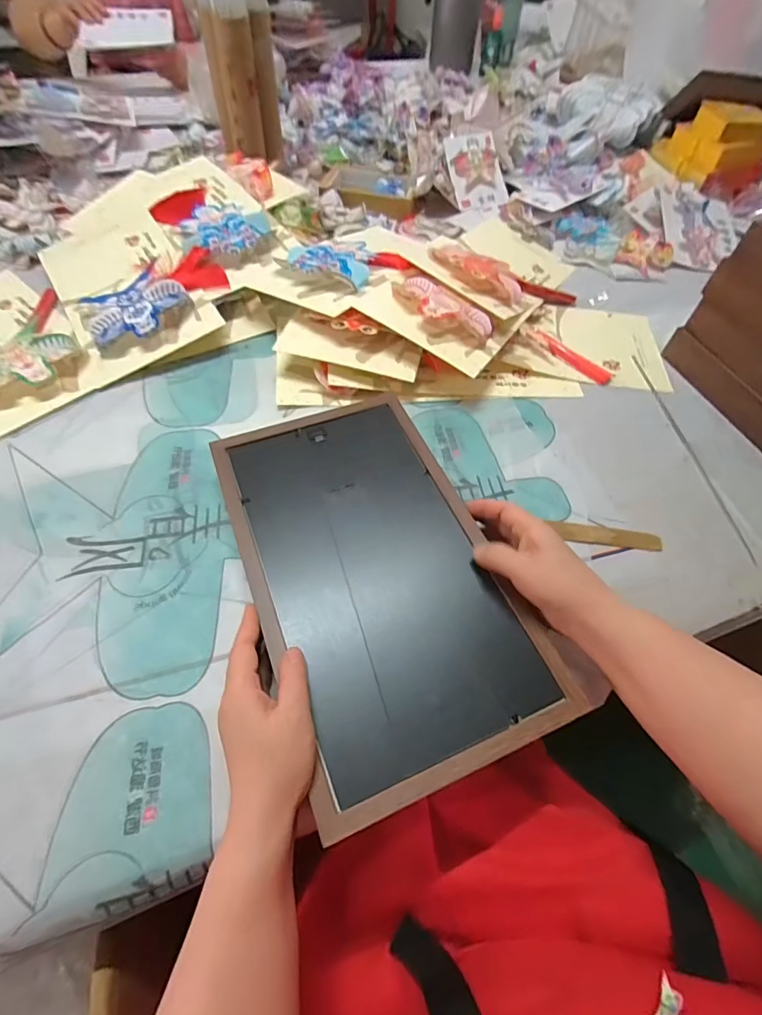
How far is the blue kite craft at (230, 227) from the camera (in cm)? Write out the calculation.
Edges: (177, 228), (272, 232)
Actual size ≈ 13.8 cm
Size in the image = √((272 − 177)² + (232 − 228)²) = 95 px
Focal length ≈ 450 px
Distance from the camera = focal length × actual size / size in the image = 450 × 13.8 / 95 = 65.4 cm
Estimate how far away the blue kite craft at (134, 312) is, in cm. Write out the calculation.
Edges: (86, 330), (182, 285)
Actual size ≈ 14.0 cm
Size in the image = √((182 − 86)² + (330 − 285)²) = 106 px
Distance from the camera = focal length × actual size / size in the image = 450 × 14.0 / 106 = 59.4 cm
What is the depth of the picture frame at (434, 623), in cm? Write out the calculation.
Edges: (360, 402), (469, 775)
Actual size ≈ 33.1 cm
Size in the image = √((469 − 360)² + (775 − 402)²) = 389 px
Distance from the camera = focal length × actual size / size in the image = 450 × 33.1 / 389 = 38.3 cm
